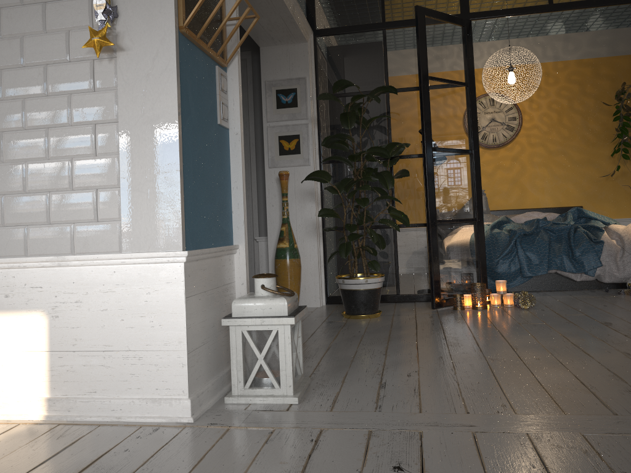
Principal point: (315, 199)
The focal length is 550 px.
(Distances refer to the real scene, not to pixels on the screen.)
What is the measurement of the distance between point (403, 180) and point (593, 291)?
1892mm

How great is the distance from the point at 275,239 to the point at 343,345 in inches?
67.7

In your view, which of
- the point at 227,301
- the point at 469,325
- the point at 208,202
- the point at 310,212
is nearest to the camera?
the point at 208,202

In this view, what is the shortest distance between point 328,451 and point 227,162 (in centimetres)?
133

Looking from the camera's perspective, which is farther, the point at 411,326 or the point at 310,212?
the point at 310,212

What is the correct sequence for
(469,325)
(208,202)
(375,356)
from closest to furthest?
1. (208,202)
2. (375,356)
3. (469,325)

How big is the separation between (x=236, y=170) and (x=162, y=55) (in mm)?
694

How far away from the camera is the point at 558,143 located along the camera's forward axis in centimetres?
690

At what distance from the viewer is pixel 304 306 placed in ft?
7.58

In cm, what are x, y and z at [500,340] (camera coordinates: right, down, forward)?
(100, 76, 294)

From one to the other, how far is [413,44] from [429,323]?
238 cm

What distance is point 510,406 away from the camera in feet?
6.26

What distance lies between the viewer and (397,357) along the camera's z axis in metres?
2.68

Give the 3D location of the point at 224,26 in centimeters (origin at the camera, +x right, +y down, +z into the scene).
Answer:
(-41, -79, 248)

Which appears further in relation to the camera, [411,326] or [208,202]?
[411,326]

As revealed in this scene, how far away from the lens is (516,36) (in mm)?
6958

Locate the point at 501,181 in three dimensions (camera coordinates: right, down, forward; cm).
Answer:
(238, -22, 700)

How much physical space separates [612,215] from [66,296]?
260 inches

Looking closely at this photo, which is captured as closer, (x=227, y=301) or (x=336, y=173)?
(x=227, y=301)

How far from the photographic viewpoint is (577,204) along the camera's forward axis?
6825 millimetres

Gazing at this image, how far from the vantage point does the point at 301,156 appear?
4578 millimetres

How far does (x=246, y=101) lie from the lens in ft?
16.6

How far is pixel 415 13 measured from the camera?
4172mm
